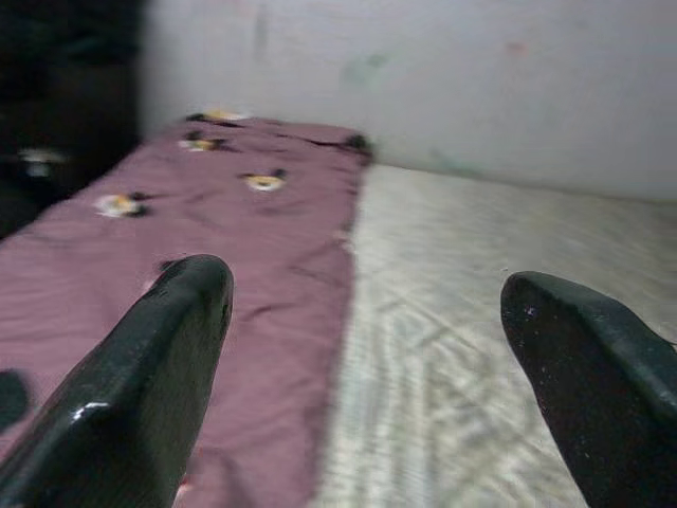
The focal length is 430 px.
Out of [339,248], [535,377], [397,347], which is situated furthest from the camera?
[339,248]

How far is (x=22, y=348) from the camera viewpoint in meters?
0.547

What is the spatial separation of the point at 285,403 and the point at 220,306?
44.0cm

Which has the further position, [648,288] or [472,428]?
[648,288]

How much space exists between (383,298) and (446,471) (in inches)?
12.47

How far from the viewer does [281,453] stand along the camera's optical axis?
0.451 meters

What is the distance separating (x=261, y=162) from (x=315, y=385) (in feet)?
2.432

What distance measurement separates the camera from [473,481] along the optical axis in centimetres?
48.3

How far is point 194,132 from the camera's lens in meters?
1.222

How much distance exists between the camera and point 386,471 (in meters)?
0.480

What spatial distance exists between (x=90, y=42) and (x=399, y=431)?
1.040m

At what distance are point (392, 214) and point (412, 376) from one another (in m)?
0.515

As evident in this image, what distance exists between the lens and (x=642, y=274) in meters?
0.940

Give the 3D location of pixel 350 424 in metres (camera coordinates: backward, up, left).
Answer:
(-0.528, -0.209, -0.013)

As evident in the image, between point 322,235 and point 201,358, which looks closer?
point 201,358

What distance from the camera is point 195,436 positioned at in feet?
0.269

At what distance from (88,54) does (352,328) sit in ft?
2.915

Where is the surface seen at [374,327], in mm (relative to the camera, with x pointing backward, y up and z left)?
(-687, -116, -55)

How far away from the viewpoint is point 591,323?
0.071m

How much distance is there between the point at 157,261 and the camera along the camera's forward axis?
73.9 cm

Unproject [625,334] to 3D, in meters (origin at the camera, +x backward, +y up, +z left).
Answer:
(-0.067, -0.013, -0.045)

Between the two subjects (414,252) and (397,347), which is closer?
(397,347)

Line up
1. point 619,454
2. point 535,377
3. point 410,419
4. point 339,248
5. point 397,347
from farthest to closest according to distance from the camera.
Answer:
point 339,248
point 397,347
point 410,419
point 535,377
point 619,454
